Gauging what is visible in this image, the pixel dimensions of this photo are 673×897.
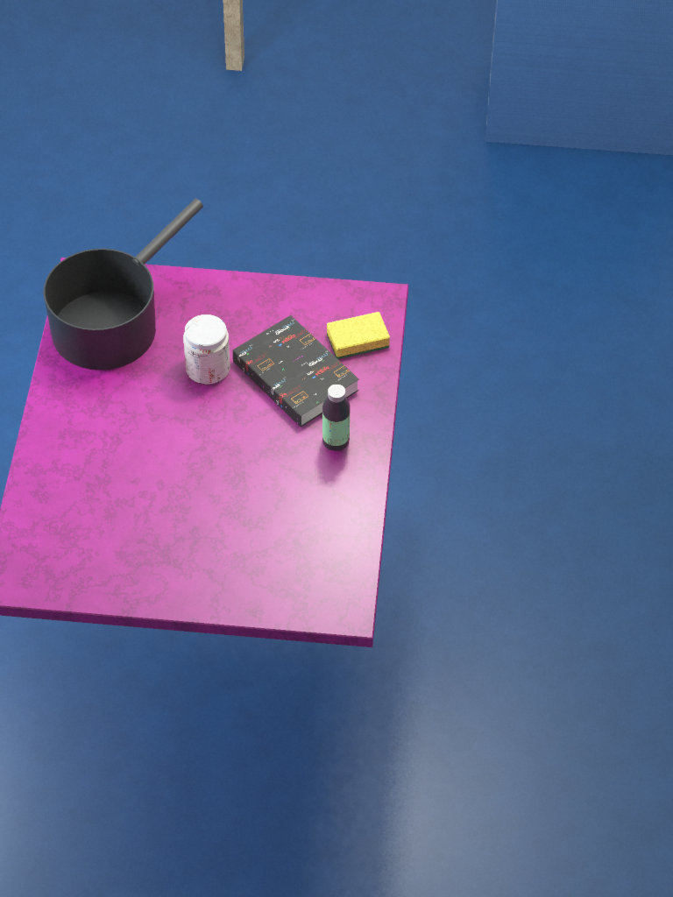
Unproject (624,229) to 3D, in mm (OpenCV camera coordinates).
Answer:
(696, -531, 4992)

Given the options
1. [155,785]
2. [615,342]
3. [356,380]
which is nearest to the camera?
[356,380]

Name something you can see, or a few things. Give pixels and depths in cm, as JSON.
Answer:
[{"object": "sponge", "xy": [357, 335], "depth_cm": 379.8}, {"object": "pot", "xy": [106, 302], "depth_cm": 387.9}]

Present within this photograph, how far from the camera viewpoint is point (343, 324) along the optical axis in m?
3.815

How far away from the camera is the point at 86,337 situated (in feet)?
12.170

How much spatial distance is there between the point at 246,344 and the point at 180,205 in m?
1.327

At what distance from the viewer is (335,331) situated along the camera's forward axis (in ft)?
12.480

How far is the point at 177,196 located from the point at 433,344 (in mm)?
773

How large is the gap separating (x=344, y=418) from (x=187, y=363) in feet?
1.077

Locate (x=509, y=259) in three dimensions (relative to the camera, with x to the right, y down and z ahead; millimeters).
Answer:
(413, -450, 4927)

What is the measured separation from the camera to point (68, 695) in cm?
417.7

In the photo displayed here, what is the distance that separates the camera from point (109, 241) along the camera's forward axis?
16.244ft

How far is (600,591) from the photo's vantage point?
434.3 cm

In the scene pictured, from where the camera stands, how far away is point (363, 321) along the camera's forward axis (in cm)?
381.9

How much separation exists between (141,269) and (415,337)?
1.114 meters

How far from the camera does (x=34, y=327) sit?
15.688 feet

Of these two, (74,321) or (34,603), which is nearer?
(34,603)

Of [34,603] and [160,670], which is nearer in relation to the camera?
[34,603]
